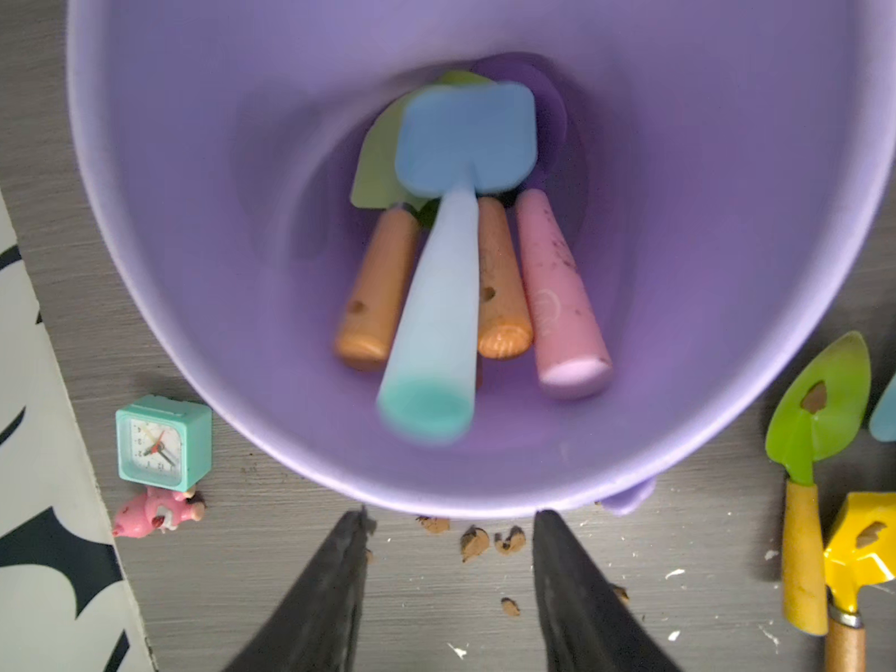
Trimming the image upward from its lower edge, which of the light-blue plastic hand trowel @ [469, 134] or the yellow handle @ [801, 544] is the last to be trimmed off?
A) the yellow handle
B) the light-blue plastic hand trowel
Answer: B
Turn this picture through a half turn: is the yellow handle then on the left or right of it?
A) right
B) left
Answer: B
For the yellow handle and the light-blue plastic hand trowel to be equally far from the camera by moving only the light-blue plastic hand trowel, should the light-blue plastic hand trowel go toward the camera or away from the camera?
A) away from the camera
B) toward the camera
Answer: A
If the yellow handle were pushed a little toward the left edge of the frame, would it get farther from the centre?
A) no
B) yes
Answer: A
If the robot must leave behind whichever item appears nearer the bottom of the photo, which of the light-blue plastic hand trowel or the yellow handle does it take?
A) the light-blue plastic hand trowel
B) the yellow handle
Answer: A
